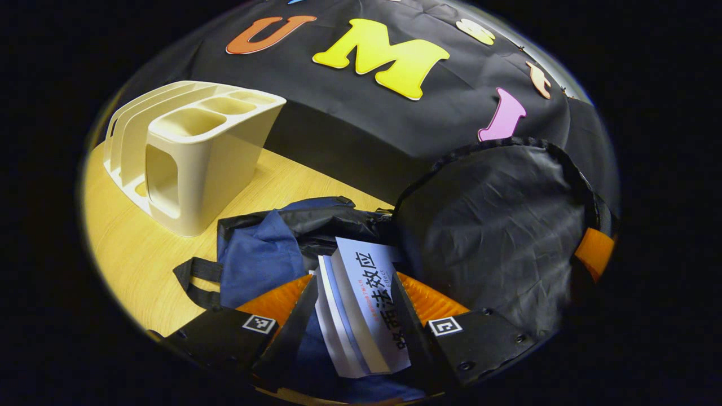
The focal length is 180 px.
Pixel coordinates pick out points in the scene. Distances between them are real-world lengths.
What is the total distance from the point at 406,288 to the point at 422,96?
0.522 m

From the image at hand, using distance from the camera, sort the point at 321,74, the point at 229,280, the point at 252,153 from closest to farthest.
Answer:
the point at 229,280, the point at 252,153, the point at 321,74

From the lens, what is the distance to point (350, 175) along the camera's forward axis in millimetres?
519

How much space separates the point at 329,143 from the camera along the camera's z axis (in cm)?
46.3

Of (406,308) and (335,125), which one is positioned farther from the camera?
(335,125)

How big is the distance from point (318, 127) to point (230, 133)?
0.339 m

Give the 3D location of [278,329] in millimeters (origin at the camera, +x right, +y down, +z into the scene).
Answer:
(-41, 73, 63)

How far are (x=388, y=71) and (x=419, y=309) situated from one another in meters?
0.566

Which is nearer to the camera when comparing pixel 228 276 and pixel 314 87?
pixel 228 276

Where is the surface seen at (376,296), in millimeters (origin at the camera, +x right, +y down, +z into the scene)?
(14, 85, 130)

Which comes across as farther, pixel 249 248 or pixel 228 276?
pixel 249 248

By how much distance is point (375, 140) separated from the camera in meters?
0.457

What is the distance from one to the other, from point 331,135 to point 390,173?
0.686ft

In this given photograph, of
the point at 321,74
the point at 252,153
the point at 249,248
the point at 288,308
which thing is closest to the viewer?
the point at 288,308

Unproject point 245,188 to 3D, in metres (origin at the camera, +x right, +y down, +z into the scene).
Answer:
(-0.211, -0.035, 0.281)

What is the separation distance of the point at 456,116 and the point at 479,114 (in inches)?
3.21

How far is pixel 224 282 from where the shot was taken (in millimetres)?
115

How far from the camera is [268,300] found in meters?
0.089

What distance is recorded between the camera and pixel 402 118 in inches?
16.82

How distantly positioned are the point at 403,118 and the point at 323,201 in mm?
331

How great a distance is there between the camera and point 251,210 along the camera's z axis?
255mm

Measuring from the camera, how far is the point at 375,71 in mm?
360

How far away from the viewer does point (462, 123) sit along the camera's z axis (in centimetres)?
39.9
